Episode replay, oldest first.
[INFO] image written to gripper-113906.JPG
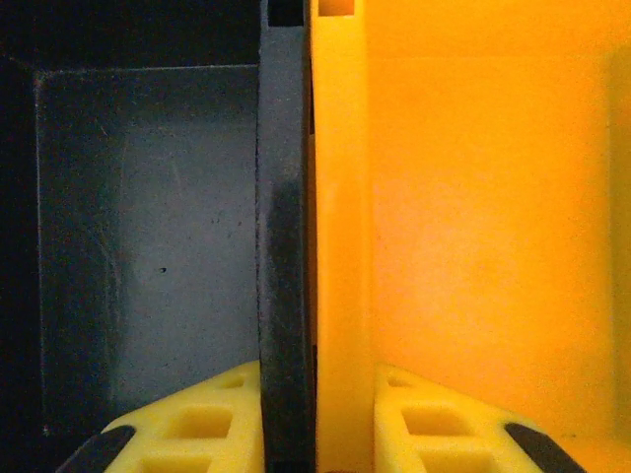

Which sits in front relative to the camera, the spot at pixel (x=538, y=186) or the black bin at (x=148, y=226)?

spot at pixel (x=538, y=186)

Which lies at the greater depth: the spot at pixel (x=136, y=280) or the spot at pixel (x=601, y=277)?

spot at pixel (x=136, y=280)

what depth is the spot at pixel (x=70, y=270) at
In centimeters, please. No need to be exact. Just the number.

16

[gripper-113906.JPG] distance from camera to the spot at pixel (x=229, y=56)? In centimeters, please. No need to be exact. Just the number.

16

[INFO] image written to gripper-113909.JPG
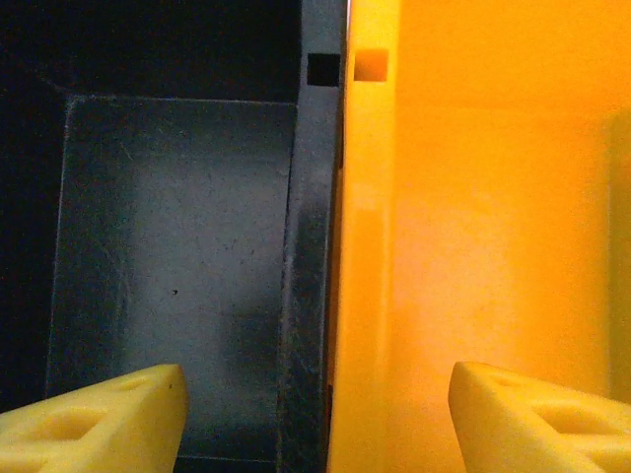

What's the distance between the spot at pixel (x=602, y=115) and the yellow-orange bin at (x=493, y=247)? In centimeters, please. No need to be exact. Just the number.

6

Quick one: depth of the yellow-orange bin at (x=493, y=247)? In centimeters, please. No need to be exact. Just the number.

15

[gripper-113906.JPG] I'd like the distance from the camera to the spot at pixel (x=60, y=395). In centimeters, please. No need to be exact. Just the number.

16

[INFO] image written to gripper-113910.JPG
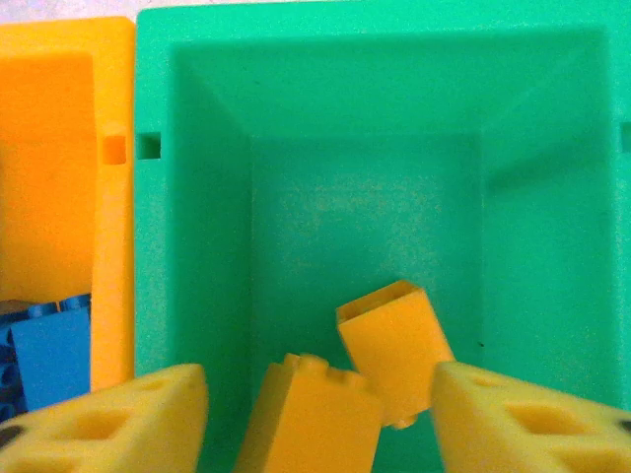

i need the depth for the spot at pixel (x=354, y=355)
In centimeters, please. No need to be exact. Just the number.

13

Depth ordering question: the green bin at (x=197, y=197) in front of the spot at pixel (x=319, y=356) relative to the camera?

yep

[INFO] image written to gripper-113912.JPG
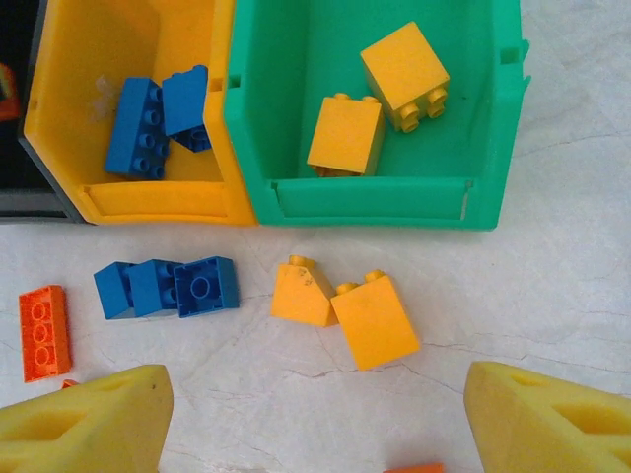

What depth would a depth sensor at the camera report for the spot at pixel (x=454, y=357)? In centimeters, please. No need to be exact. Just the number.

20

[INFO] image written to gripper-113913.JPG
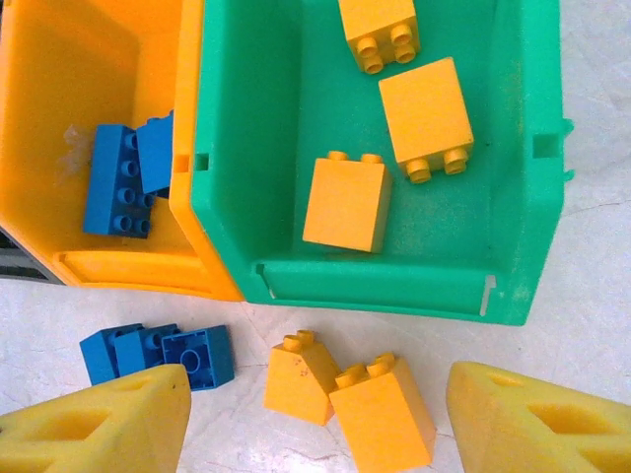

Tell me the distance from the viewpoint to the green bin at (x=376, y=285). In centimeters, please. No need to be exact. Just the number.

16

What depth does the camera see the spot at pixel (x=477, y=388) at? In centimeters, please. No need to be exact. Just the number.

8

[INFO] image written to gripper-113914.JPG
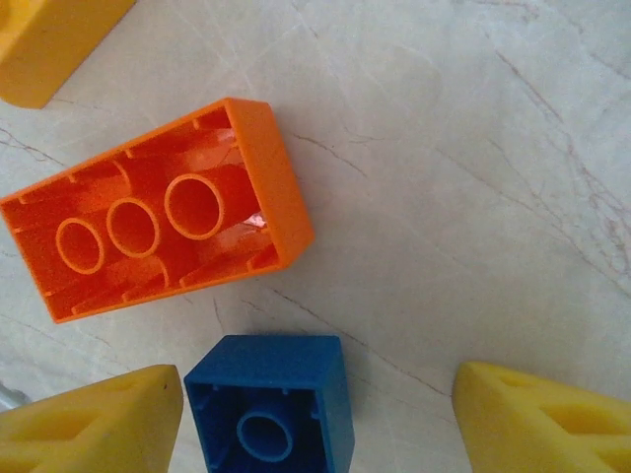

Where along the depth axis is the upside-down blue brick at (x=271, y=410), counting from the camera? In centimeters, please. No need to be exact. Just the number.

8

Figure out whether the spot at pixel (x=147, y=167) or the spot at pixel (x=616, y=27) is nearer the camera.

spot at pixel (x=616, y=27)

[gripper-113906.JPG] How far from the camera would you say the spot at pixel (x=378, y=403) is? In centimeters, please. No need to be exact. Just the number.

7

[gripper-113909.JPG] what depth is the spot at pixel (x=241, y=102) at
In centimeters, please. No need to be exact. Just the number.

16

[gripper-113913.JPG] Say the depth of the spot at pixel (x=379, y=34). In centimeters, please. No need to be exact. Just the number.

17

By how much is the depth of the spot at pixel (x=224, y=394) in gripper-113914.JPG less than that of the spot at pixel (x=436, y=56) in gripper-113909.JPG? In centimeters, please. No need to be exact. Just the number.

2

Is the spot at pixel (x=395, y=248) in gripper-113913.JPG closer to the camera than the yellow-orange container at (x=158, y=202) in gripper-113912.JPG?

yep

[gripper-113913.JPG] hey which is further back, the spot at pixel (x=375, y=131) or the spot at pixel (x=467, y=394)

spot at pixel (x=375, y=131)

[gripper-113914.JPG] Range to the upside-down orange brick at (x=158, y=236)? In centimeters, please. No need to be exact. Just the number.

8

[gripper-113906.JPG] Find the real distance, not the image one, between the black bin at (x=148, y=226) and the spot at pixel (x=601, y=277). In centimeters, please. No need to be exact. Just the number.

17

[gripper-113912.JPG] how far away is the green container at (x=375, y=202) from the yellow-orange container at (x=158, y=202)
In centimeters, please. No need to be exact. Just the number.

12

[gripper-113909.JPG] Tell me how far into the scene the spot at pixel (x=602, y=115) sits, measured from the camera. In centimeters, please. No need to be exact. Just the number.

15

